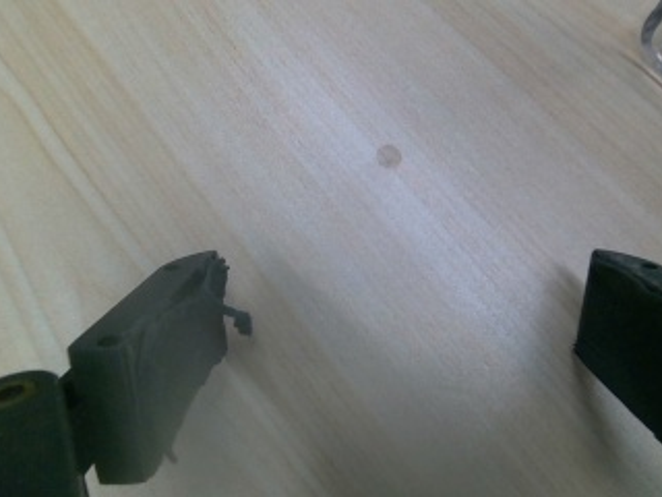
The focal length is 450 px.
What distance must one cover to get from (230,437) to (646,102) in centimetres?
13.0

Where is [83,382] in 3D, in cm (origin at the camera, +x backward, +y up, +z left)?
(-6.3, -1.8, 3.4)

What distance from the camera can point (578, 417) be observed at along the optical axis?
9.3 centimetres

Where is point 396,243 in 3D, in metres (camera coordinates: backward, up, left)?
(-0.108, 0.001, -0.016)

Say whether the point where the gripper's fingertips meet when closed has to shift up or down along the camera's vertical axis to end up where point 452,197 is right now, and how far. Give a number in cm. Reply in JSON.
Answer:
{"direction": "up", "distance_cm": 1.9}

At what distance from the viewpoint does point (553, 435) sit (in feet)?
0.306

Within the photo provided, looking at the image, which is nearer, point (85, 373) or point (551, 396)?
point (85, 373)

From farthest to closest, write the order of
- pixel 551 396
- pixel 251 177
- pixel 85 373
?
1. pixel 251 177
2. pixel 551 396
3. pixel 85 373

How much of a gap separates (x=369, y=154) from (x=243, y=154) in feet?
0.108

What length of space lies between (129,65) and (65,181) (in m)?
0.037

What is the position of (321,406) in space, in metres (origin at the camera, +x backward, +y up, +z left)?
(-0.101, -0.035, 0.002)

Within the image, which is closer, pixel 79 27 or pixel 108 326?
pixel 108 326

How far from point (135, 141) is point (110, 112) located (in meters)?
0.012

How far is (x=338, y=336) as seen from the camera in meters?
0.104

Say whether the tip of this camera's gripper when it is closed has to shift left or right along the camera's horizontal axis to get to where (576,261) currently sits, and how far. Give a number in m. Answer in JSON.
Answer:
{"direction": "right", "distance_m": 0.041}

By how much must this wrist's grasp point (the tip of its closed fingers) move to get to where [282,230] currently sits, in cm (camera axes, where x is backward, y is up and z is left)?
(-0.1, 1.1, 2.8)

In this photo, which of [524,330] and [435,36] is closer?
[524,330]

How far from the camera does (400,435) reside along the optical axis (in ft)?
0.319

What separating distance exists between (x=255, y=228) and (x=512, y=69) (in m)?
0.079

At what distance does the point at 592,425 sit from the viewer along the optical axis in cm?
9.3

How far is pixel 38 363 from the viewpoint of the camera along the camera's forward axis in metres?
0.111

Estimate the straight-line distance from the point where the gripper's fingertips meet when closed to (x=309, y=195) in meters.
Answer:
0.029

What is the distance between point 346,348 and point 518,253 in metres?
0.046

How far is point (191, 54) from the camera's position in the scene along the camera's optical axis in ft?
0.426

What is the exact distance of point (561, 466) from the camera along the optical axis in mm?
91

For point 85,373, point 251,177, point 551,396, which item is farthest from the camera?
point 251,177

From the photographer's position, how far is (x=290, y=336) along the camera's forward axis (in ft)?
0.347
